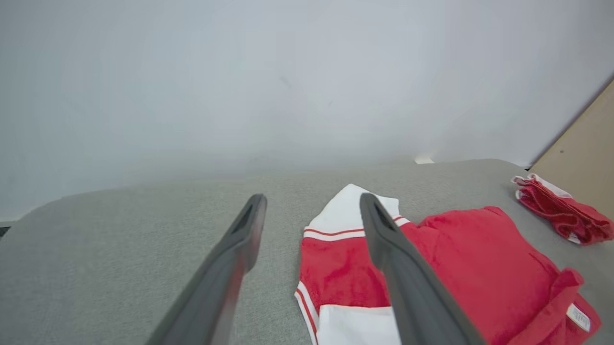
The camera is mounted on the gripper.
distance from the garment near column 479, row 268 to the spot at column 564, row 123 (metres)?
1.314
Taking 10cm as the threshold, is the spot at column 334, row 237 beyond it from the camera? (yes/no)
yes
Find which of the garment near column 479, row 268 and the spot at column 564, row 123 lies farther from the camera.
spot at column 564, row 123
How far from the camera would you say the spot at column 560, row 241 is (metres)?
0.381
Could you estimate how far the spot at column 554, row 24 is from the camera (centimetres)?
64.8
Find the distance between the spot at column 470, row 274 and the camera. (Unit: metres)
0.288
